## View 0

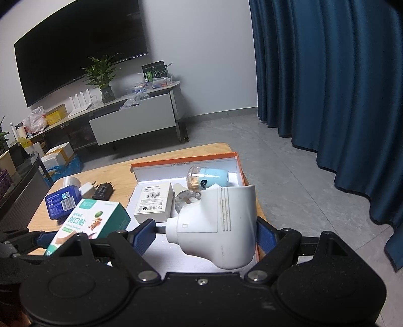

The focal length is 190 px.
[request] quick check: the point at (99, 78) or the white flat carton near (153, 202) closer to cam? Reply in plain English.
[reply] I'd say the white flat carton near (153, 202).
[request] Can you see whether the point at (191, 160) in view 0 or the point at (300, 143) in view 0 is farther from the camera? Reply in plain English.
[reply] The point at (300, 143) in view 0 is further away.
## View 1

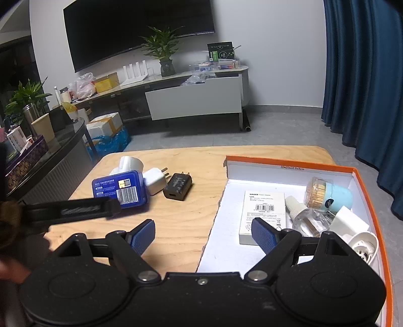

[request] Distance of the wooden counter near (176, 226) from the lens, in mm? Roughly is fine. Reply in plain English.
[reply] Close to 265 mm.
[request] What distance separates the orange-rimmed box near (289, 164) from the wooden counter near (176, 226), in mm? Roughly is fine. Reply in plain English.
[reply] Just about 196 mm.
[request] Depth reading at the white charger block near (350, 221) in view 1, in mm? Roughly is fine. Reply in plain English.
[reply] Depth: 172 mm.
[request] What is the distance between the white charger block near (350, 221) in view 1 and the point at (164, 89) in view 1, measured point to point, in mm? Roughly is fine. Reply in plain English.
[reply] That's roughly 1143 mm.
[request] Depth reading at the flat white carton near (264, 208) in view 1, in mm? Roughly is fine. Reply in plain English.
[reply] Its depth is about 232 mm.
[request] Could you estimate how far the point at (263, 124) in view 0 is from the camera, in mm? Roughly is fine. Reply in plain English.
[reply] It's 1516 mm away.
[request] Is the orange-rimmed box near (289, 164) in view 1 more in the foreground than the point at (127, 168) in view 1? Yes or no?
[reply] yes
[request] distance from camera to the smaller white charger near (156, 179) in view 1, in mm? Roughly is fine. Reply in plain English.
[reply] About 316 mm.
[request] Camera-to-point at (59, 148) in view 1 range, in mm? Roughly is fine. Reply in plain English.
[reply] Around 458 mm.
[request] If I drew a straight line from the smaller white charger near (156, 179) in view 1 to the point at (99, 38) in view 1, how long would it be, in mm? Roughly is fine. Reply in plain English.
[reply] roughly 1701 mm
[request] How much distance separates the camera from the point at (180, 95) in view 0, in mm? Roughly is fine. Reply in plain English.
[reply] 1334 mm.
